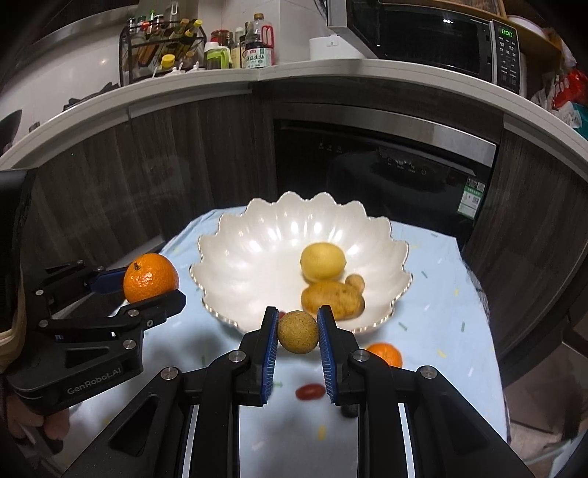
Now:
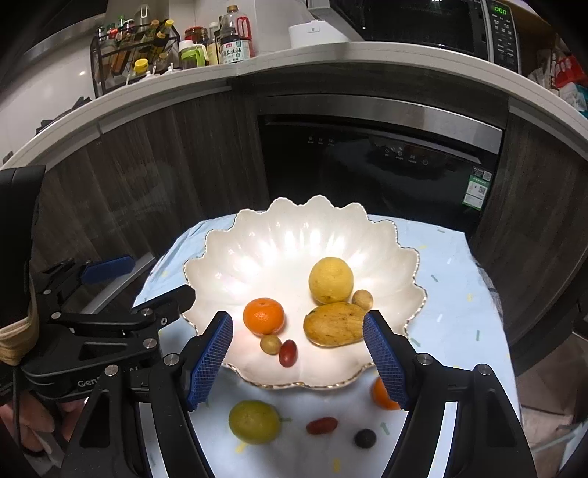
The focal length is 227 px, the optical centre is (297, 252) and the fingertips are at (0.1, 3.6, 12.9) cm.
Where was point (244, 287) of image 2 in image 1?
[249, 266]
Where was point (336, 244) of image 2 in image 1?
[337, 236]
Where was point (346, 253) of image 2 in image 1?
[345, 243]
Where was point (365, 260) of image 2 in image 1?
[361, 250]
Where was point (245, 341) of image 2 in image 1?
[246, 309]
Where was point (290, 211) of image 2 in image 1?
[297, 204]
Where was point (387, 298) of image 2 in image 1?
[377, 283]
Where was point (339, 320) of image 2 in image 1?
[333, 294]
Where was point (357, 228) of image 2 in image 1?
[356, 222]
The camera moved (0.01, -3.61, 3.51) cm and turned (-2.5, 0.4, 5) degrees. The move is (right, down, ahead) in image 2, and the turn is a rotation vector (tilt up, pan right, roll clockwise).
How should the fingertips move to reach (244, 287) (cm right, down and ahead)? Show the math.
Same point in image 1: (249, 266)
Lens distortion: small
With the camera's turn undone = (249, 266) rotated by (2.5, -0.4, -5) degrees = (248, 260)
Parallax in y = 260 - 287 = -27 px
Pixels from centre = 260 - 252 = 8 px
Depth = (focal length * move down - pixels from centre * move ahead) / parallax = (227 * (-3.61) - 8 * 3.51) / (-27) = (-819.47 - 28.08) / (-27) = -847.55 / (-27) = 31.4 cm
Right of the camera: about -7.5 cm
Down from the camera: about 4.9 cm
Offset = (right, down, depth) - fingertips = (-7.5, 4.9, 31.4) - (0.1, 3.6, 12.9) = (-7.6, 1.3, 18.5) cm
Between the fingers? no
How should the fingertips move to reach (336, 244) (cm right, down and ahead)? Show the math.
Same point in image 1: (337, 236)
Lens distortion: small
With the camera's turn undone = (337, 236) rotated by (2.5, -0.4, -5) degrees = (334, 223)
Parallax in y = 223 - 244 = -21 px
Pixels from centre = 223 - 252 = -29 px
Depth = (focal length * move down - pixels from centre * move ahead) / parallax = (227 * (-3.61) - (-29) * 3.51) / (-21) = (-819.47 - (-101.79)) / (-21) = -717.68 / (-21) = 34.2 cm
Right of the camera: about 6.0 cm
Down from the camera: about -1.3 cm
Offset = (right, down, depth) - fingertips = (6.0, -1.3, 34.2) - (0.1, 3.6, 12.9) = (5.9, -4.9, 21.3) cm
Between the fingers? no
